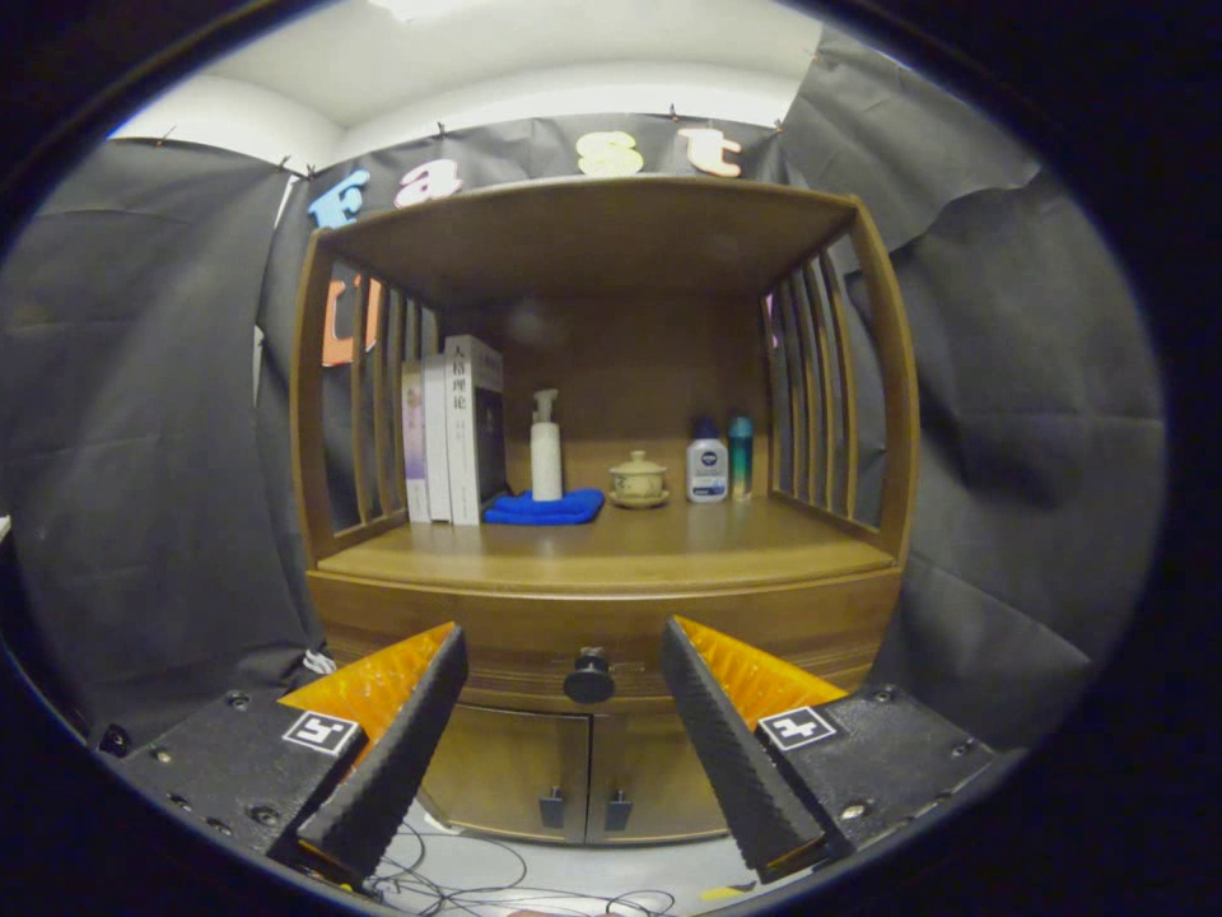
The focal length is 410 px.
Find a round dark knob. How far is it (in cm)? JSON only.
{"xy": [589, 685], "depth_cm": 21.3}
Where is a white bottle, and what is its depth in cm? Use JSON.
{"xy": [703, 456], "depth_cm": 55.8}
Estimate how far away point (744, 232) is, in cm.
34.0
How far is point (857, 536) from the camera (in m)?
0.32
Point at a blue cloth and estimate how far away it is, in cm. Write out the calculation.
Location: (517, 511)
Opposite edges: (485, 512), (602, 505)
Apparent size = √((602 - 485)² + (512 - 505)²) = 117 px
True size ≈ 14.4 cm
Depth = focal length · true size / apparent size = 410 · 14.4 / 117 = 50.5 cm
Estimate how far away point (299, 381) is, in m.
0.29
